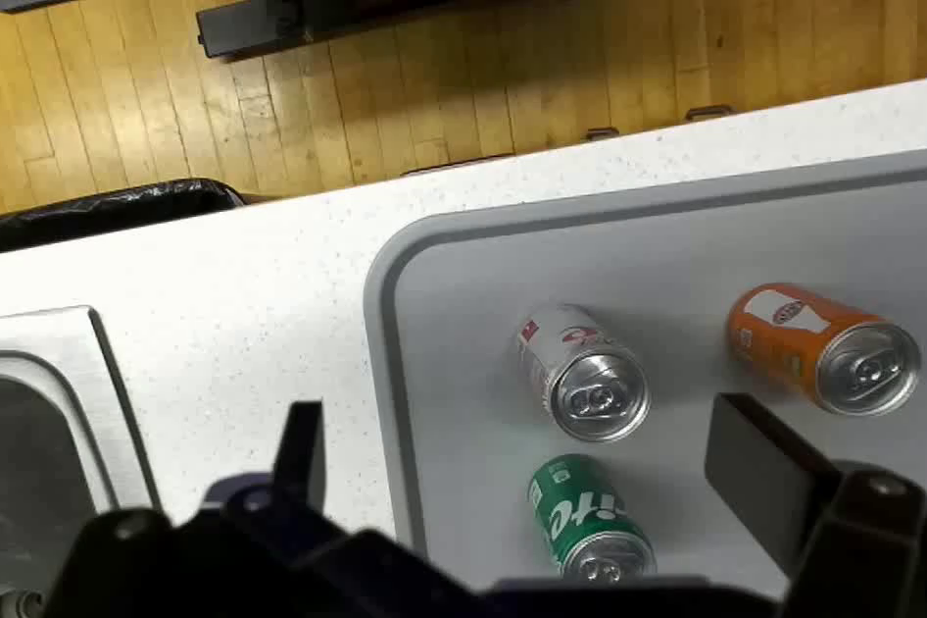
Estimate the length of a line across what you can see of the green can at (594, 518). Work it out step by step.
Real size ≈ 5.1 cm
Opposite edges: (547, 542), (623, 504)
Size in the image = √((623 - 547)² + (542 - 504)²) = 85 px
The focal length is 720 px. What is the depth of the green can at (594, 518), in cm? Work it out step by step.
Depth = focal length × real size / size in the image = 720 × 5.1 / 85 = 43.2 cm
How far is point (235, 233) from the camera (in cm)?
46.6
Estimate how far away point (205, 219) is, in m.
0.47
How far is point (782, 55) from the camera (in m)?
1.23
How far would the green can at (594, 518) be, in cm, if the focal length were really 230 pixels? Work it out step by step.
Depth = focal length × real size / size in the image = 230 × 5.1 / 85 = 13.8 cm
